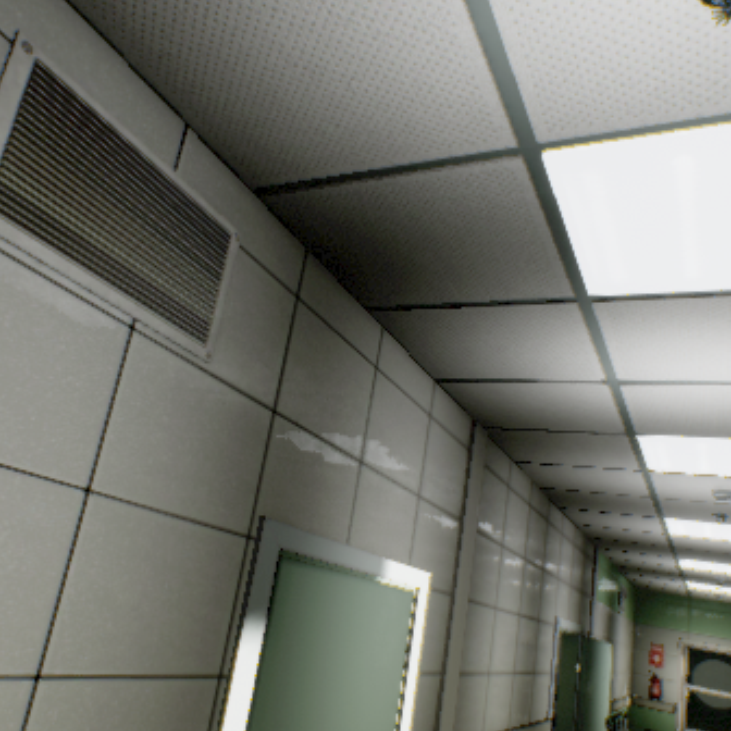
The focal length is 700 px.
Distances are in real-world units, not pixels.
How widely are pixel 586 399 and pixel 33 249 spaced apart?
3242 millimetres

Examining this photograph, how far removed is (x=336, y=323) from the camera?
315 centimetres

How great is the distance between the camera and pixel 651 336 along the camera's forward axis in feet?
10.5

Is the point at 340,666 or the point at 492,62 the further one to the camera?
the point at 340,666

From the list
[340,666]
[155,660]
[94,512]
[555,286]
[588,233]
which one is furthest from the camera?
[340,666]

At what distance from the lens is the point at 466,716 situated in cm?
489

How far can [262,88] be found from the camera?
6.56 feet

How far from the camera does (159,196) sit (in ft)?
6.84

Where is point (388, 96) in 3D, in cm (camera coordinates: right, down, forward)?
(5, -74, 197)

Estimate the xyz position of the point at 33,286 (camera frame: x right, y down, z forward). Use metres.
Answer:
(-0.84, -0.20, 1.70)

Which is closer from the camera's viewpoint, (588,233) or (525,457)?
(588,233)

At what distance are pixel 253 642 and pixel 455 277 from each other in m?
1.64

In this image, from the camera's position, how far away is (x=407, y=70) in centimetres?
187

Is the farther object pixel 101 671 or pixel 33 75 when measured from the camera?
pixel 101 671

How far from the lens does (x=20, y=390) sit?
5.44 feet

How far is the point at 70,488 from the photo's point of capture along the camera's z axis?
1.80 metres

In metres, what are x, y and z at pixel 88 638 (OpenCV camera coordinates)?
(-0.77, 0.76, 1.84)

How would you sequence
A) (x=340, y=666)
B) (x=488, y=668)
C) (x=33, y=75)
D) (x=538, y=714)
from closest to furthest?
(x=33, y=75) → (x=340, y=666) → (x=488, y=668) → (x=538, y=714)

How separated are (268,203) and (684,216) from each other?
4.57 feet

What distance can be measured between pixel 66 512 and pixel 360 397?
5.82 ft

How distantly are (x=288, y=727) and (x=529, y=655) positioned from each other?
14.5ft

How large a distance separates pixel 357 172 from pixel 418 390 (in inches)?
74.8

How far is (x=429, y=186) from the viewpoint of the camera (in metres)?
2.34
